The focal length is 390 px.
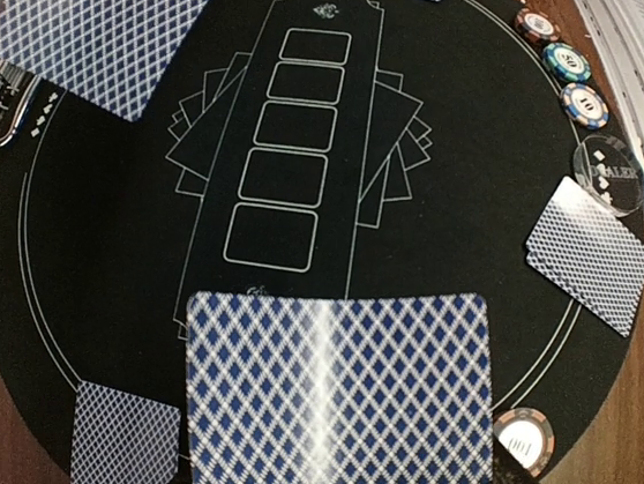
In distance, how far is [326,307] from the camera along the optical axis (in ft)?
0.221

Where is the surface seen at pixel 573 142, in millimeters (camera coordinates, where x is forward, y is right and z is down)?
(220, 170, -68)

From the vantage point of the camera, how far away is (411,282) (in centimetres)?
19.3

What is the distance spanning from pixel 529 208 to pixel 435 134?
72 mm

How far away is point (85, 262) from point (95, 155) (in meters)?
0.073

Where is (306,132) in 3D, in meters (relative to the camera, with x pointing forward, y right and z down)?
(0.223, -0.010, -0.065)

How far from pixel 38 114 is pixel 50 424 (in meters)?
0.222

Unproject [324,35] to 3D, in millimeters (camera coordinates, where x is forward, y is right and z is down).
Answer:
(251, 0, -147)

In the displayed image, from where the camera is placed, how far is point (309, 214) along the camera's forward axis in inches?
8.11

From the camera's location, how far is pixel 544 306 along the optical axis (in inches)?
7.32

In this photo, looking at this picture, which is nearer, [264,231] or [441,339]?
[441,339]

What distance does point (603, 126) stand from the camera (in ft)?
0.732

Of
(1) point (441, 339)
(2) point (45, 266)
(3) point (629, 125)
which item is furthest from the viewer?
(3) point (629, 125)

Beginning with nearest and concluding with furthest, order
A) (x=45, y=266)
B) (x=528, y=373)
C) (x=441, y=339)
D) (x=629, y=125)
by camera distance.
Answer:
(x=441, y=339) → (x=528, y=373) → (x=45, y=266) → (x=629, y=125)

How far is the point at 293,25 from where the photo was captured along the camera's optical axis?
25.5 centimetres

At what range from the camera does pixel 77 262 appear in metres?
0.200

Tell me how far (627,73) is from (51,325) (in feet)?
1.571

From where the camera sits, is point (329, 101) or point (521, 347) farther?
point (329, 101)

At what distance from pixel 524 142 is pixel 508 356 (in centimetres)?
13.4

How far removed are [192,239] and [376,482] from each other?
0.170 meters

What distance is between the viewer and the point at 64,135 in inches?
9.06

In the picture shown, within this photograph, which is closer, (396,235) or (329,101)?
(396,235)

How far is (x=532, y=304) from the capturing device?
0.613 ft
